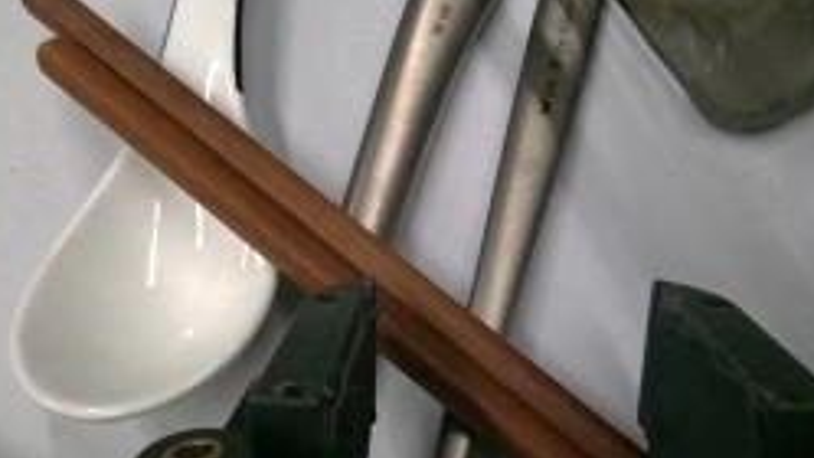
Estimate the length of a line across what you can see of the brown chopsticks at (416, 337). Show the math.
Actual span ≈ 1.3 cm
Endpoints: (396, 362), (450, 296)
Apparent span = sqrt((450 - 396)^2 + (362 - 296)^2) = 85 px
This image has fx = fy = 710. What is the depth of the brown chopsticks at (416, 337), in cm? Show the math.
Depth = focal length * actual span / apparent span = 710 * 1.3 / 85 = 10.9 cm
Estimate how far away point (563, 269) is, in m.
0.13
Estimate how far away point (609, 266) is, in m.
0.12
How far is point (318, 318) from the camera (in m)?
0.08
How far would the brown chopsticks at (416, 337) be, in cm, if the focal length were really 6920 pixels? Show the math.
Depth = focal length * actual span / apparent span = 6920 * 1.3 / 85 = 105.8 cm
